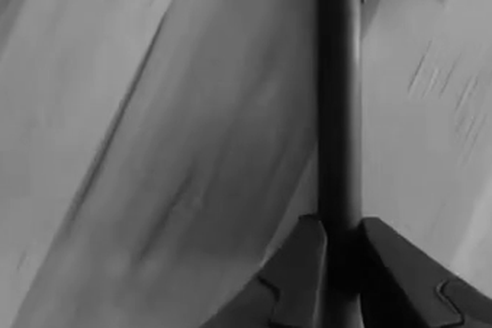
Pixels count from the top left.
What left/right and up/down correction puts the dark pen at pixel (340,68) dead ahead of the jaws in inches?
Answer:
0.1 to the left, 1.6 up
